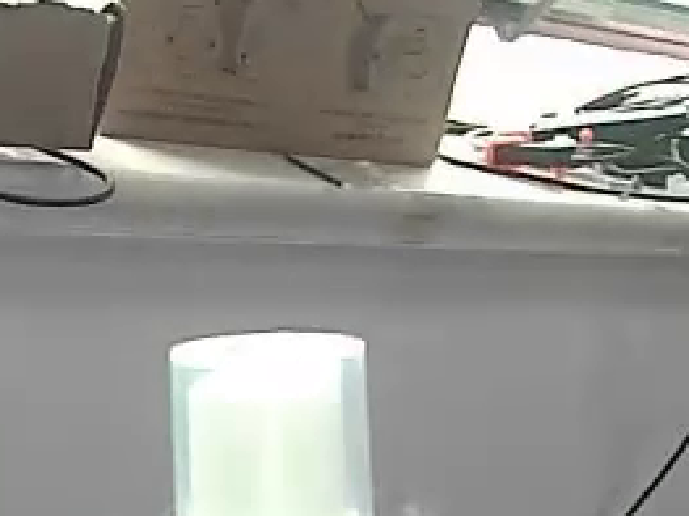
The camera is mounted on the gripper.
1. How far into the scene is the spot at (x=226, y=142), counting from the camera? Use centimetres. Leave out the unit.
53.7
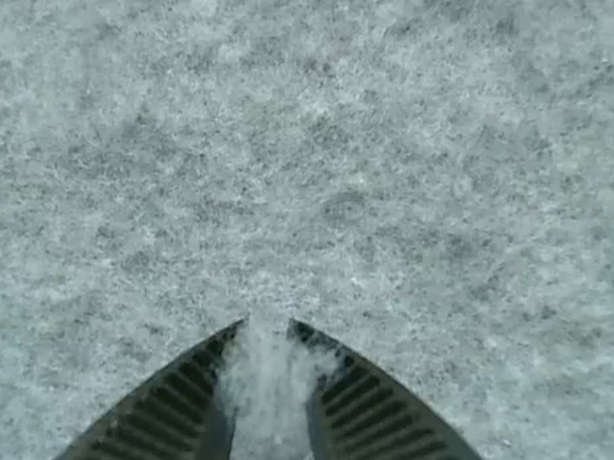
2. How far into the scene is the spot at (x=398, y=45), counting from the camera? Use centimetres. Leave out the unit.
14.2
